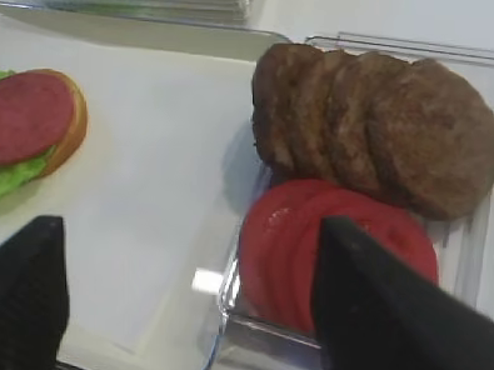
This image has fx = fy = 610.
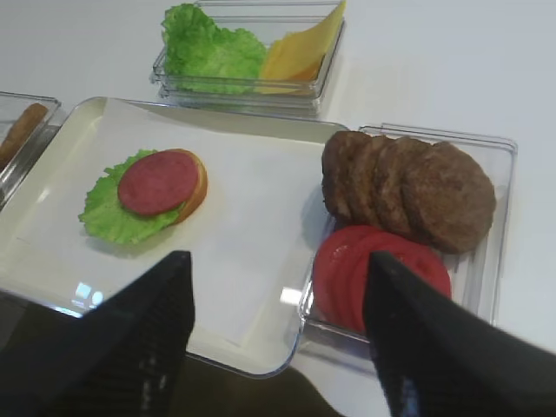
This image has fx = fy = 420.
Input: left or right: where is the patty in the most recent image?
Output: Right.
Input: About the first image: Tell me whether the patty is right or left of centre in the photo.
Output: Right.
